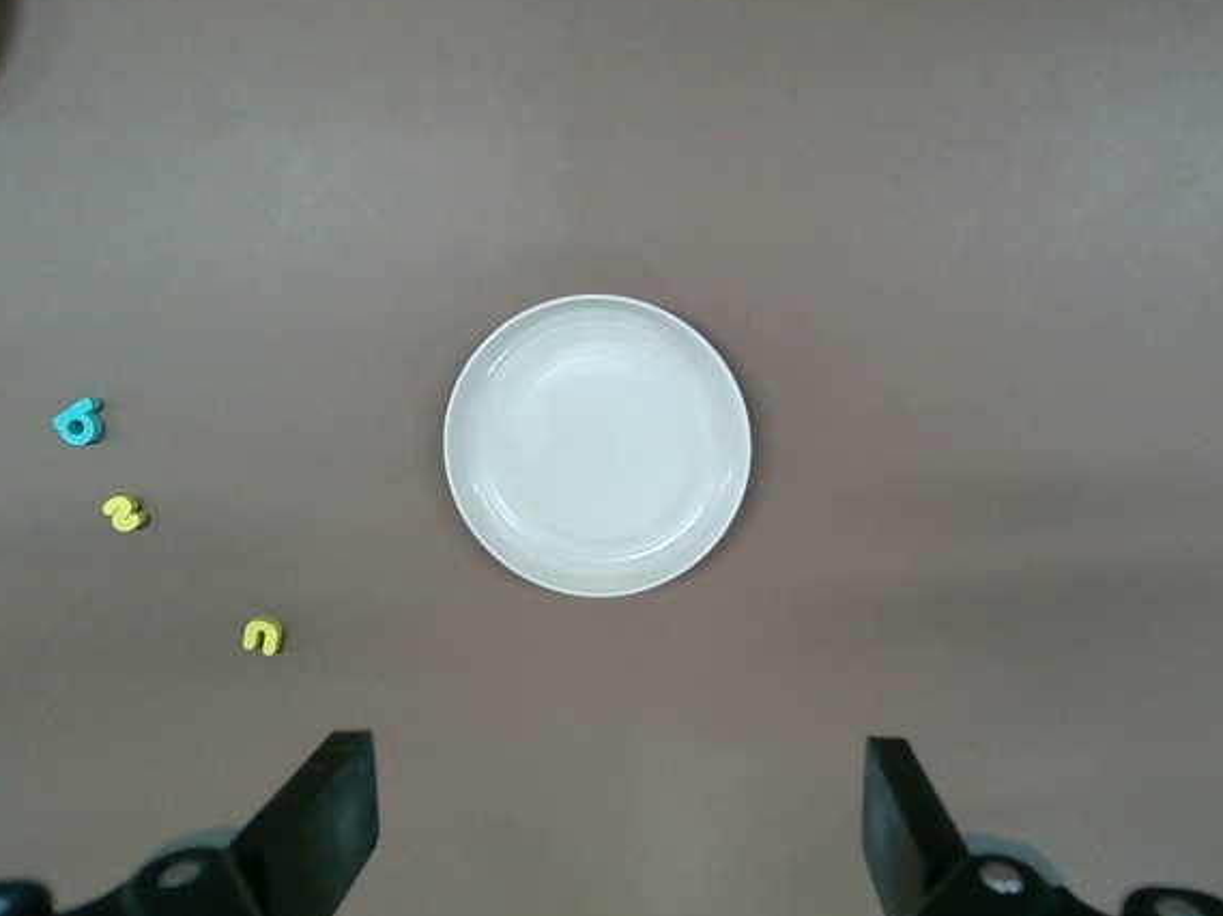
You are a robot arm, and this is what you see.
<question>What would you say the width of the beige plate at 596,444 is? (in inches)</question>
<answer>Best guess: 7.8 inches.</answer>
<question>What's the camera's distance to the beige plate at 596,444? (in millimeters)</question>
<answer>That's 555 millimeters.</answer>
